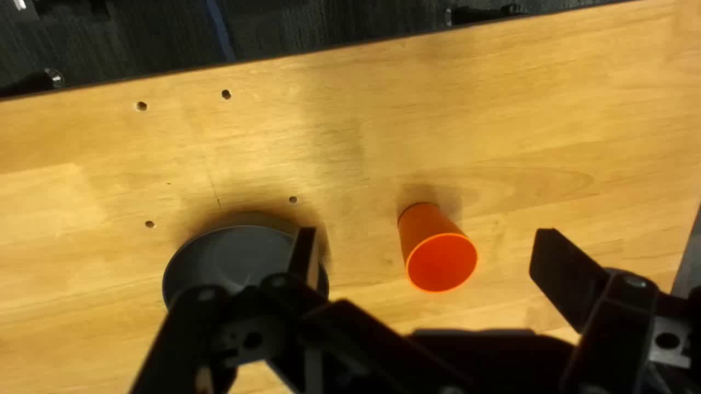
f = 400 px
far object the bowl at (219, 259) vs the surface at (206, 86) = bowl at (219, 259)
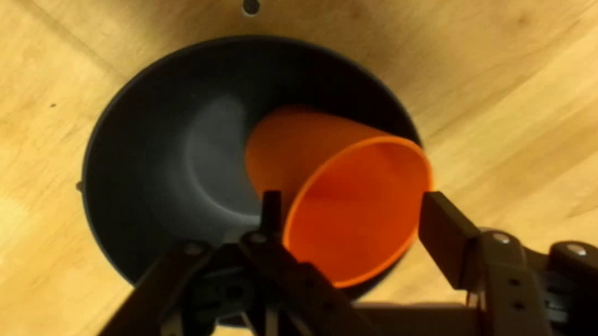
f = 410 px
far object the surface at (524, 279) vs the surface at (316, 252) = surface at (316, 252)
